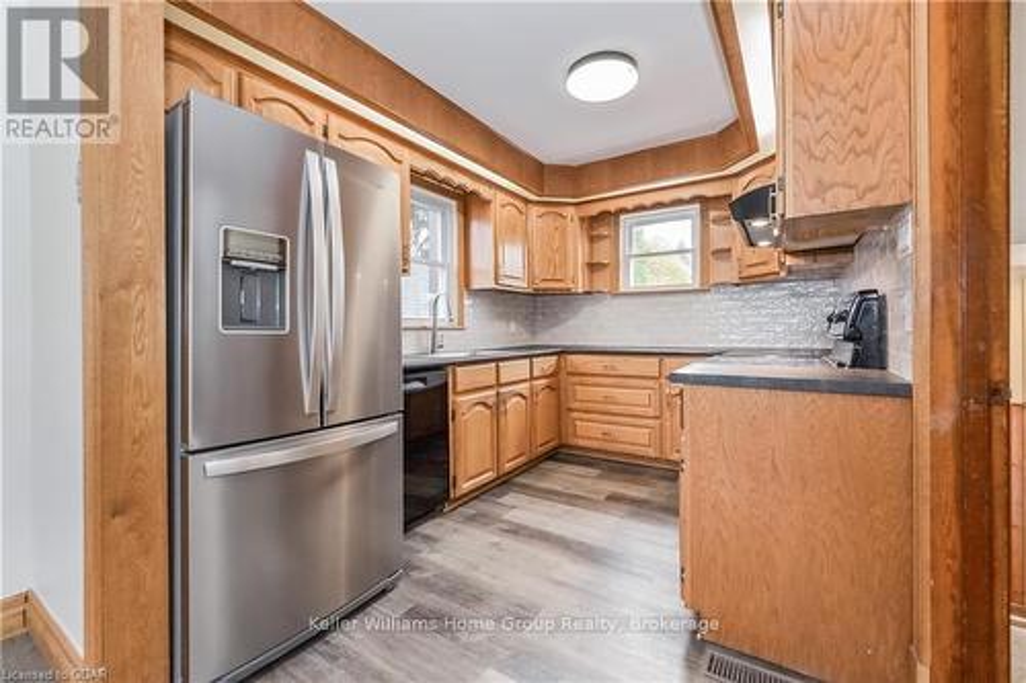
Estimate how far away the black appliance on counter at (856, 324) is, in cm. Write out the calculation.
Endpoints: (860, 290), (859, 368)
Real span: about 30.3 cm
Apparent span = sqrt((860 - 859)^2 + (368 - 290)^2) = 78 px
Focal length: about 450 px
Distance = focal length * real span / apparent span = 450 * 30.3 / 78 = 174.8 cm
